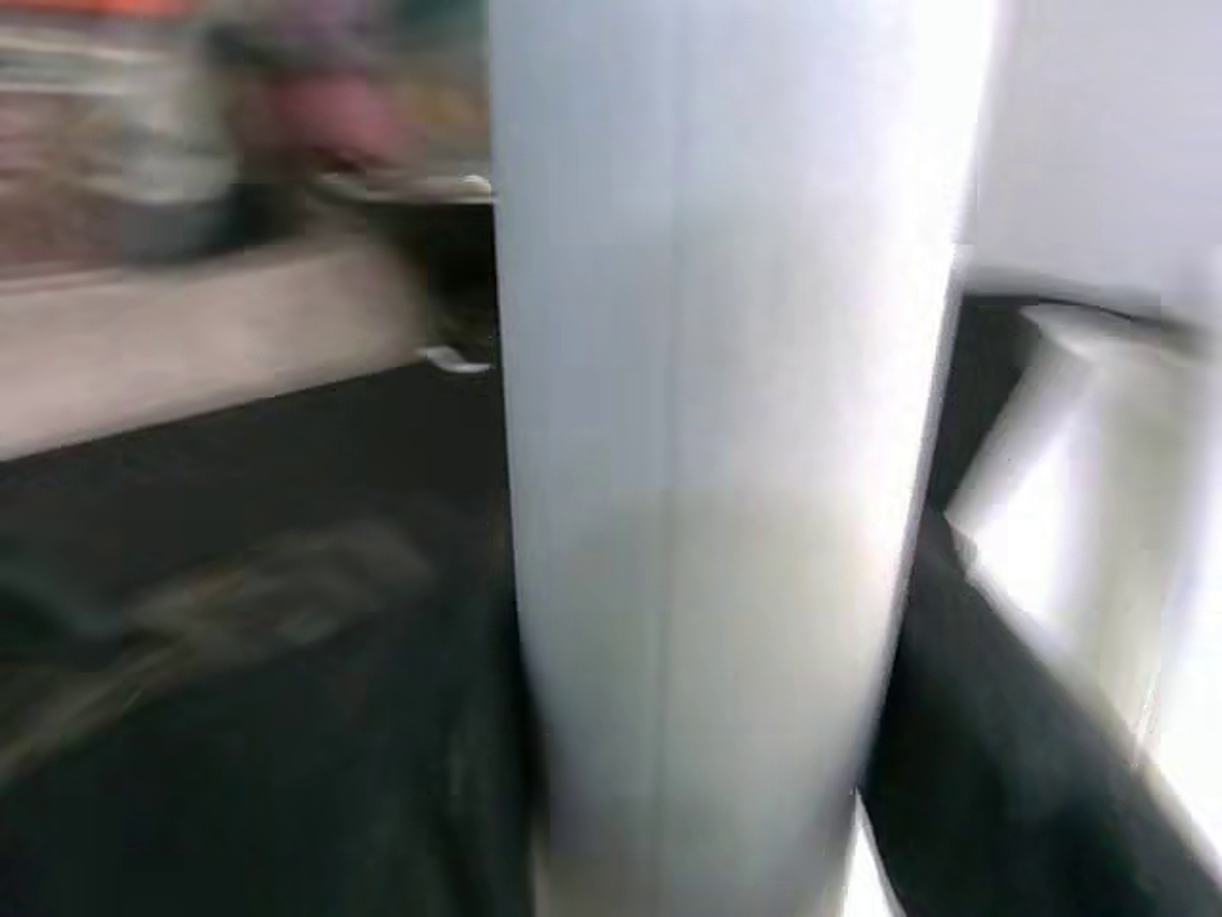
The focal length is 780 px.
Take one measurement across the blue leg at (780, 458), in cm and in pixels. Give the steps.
Real size ≈ 3.6 cm
Edges: (510, 458), (927, 458)
Apparent size = 927 − 510 = 417 px
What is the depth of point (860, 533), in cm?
6.2
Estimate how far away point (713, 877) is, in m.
0.073
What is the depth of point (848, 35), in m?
0.050
